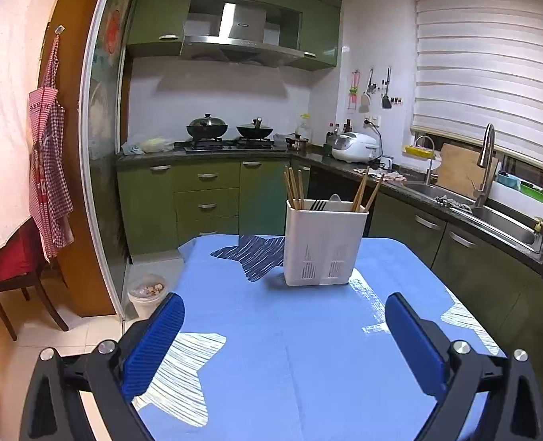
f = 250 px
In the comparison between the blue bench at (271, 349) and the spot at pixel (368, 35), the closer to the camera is the blue bench at (271, 349).
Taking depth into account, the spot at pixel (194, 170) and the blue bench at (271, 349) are 147.2cm apart.
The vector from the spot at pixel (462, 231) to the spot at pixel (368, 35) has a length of 182.3cm.
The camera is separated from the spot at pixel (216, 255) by 55.5cm.
